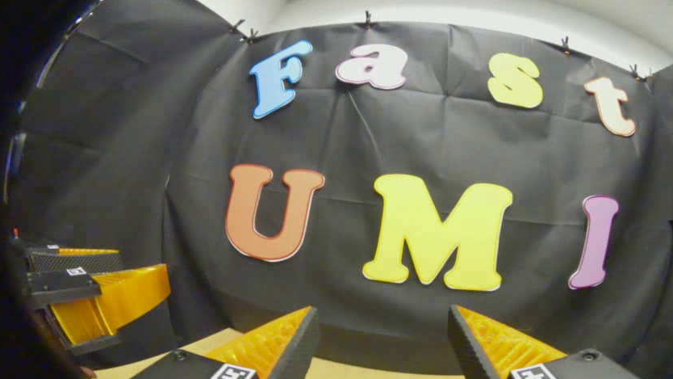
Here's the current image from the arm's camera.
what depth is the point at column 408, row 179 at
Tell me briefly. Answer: Around 634 mm.
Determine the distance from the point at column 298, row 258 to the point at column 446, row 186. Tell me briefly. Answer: Around 443 mm.
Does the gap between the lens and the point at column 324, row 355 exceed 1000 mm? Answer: No
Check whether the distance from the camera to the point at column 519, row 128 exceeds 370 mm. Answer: Yes
